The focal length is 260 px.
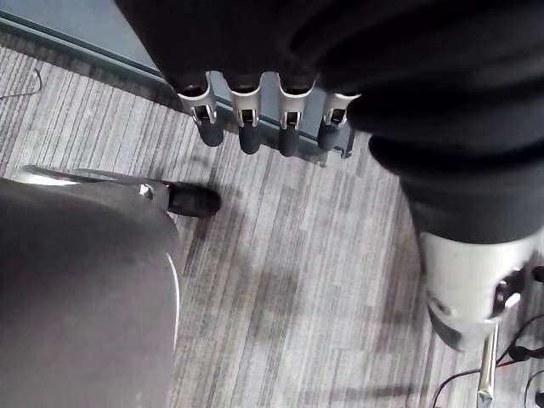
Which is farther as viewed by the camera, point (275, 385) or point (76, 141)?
point (275, 385)

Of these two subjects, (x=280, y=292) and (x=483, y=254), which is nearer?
(x=483, y=254)

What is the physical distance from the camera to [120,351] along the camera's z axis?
0.407ft

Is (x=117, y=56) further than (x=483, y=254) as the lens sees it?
Yes

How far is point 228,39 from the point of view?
71 millimetres

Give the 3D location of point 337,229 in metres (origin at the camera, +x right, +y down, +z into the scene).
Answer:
(0.149, 0.047, 0.668)

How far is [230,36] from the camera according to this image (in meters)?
0.070

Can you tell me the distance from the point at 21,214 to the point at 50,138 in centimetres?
53.4

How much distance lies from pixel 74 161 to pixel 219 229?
0.986ft

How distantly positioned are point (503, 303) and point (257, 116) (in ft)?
0.462

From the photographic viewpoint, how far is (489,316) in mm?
104

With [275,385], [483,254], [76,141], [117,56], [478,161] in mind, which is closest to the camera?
[478,161]

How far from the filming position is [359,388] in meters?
0.682

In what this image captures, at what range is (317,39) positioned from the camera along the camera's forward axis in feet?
0.205

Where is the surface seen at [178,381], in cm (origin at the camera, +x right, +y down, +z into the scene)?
(-21.3, 35.8, 54.7)

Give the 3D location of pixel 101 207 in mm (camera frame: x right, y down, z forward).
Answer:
(-101, -2, 147)

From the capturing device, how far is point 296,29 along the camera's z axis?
6.3 centimetres

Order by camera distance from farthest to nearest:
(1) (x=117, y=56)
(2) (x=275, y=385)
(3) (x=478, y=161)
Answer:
(2) (x=275, y=385) > (1) (x=117, y=56) > (3) (x=478, y=161)

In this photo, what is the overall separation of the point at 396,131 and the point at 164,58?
2.90 inches

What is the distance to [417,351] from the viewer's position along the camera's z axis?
2.451 ft

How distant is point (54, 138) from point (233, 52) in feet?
1.893

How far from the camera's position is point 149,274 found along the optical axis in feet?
0.503

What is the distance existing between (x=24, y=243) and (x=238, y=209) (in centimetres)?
50.8
